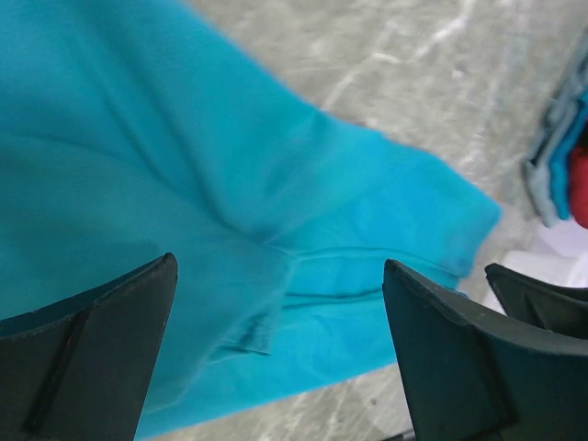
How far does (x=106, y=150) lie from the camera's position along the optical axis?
147 mm

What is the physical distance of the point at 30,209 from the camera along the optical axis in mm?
135

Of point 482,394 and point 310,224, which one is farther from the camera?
point 310,224

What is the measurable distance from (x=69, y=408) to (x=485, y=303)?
66.6cm

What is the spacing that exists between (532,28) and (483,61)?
109 millimetres

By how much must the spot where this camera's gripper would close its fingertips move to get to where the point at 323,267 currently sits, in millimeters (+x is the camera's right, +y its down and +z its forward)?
(30, 16, 124)

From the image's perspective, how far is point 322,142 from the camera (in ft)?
0.69

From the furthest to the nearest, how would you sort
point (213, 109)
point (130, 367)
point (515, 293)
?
point (515, 293)
point (213, 109)
point (130, 367)

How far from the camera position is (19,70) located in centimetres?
12.2

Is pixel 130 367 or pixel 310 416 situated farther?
pixel 310 416

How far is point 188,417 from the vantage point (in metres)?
0.22

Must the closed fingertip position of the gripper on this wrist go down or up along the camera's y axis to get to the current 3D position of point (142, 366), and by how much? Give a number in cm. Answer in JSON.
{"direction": "down", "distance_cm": 2.9}

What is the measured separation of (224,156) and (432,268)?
32.4cm

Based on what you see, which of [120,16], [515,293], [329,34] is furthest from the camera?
[515,293]

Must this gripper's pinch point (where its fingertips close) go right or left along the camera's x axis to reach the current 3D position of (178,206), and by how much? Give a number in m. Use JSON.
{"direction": "left", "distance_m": 0.048}

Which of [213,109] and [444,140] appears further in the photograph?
[444,140]

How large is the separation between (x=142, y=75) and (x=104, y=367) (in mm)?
110

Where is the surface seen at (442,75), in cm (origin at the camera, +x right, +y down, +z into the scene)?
(12.6, -12.4, 30.0)

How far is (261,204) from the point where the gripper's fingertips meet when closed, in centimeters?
5.2

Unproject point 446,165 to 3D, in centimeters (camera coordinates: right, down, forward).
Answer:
(15.0, -5.5, 34.8)

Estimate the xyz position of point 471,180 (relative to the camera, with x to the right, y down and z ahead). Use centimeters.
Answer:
(21.0, -5.0, 42.0)

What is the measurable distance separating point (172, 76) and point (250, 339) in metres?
0.15

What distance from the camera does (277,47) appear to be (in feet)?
0.61

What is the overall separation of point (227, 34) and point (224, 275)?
4.66 inches

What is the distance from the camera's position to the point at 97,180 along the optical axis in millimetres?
145

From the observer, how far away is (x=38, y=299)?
0.481ft

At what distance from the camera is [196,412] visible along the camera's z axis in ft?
0.74
